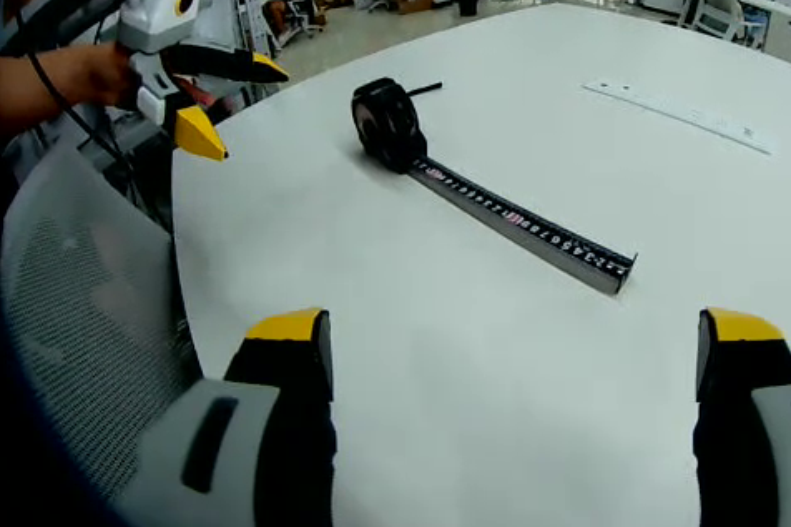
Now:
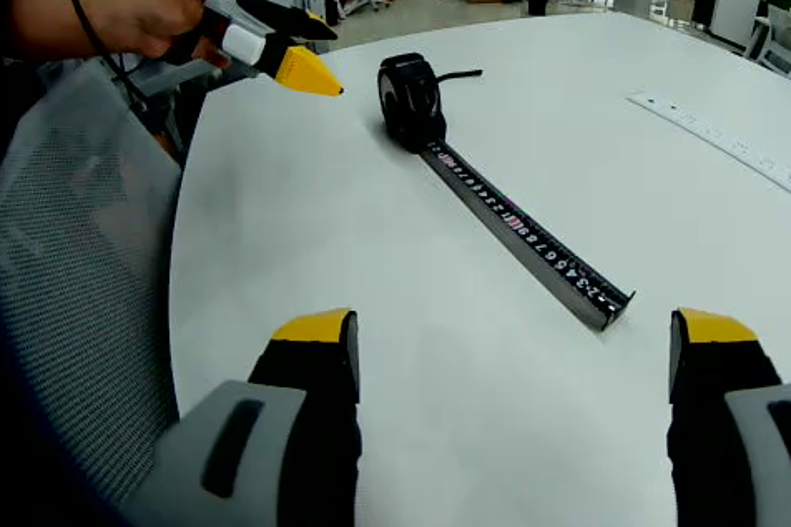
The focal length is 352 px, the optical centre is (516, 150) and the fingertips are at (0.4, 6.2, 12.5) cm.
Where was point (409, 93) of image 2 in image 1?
[389, 118]
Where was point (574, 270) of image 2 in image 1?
[579, 247]
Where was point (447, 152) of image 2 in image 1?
[434, 166]
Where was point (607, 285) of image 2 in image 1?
[611, 253]
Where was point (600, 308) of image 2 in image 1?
[611, 274]
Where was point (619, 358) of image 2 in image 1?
[635, 313]
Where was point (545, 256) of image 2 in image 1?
[551, 241]
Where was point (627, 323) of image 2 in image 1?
[635, 283]
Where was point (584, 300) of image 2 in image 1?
[594, 270]
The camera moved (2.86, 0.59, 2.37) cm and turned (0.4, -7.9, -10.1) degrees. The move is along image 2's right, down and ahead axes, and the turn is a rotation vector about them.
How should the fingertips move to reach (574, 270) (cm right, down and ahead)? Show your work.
In image 1: (579, 247)
Lens distortion: small
With the camera's turn undone = (579, 247) rotated by (-0.4, 7.9, 10.1) degrees = (611, 267)
Parallax in x = 611 − 574 = 37 px
Pixels from centre = 611 − 516 = 95 px
Depth = (focal length × move right − pixels from centre × move ahead) / parallax = (352 × 2.86 − 95 × 2.37) / 37 = (1006.72 − 225.15) / 37 = 781.57 / 37 = 21.1 cm
Right of the camera ≈ 3.6 cm
Down from the camera ≈ 7.6 cm
Offset = (right, down, depth) − fingertips = (3.6, 7.6, 21.1) − (0.4, 6.2, 12.5) = (3.2, 1.4, 8.6) cm
Between the fingers? no
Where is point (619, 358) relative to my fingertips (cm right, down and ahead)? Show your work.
In image 1: (635, 313)
Lens distortion: large, but it mostly cancels out here
With the camera's turn undone = (635, 313) rotated by (-0.4, 7.9, 10.1) degrees = (659, 349)
Parallax in x = 659 − 619 = 40 px
Pixels from centre = 659 − 516 = 143 px
Depth = (focal length × move right − pixels from centre × move ahead) / parallax = (352 × 2.86 − 143 × 2.37) / 40 = (1006.72 − 338.91) / 40 = 667.81 / 40 = 16.7 cm
Right of the camera ≈ 5.8 cm
Down from the camera ≈ 11.7 cm
Offset = (right, down, depth) − fingertips = (5.8, 11.7, 16.7) − (0.4, 6.2, 12.5) = (5.4, 5.5, 4.2) cm
Between the fingers? no
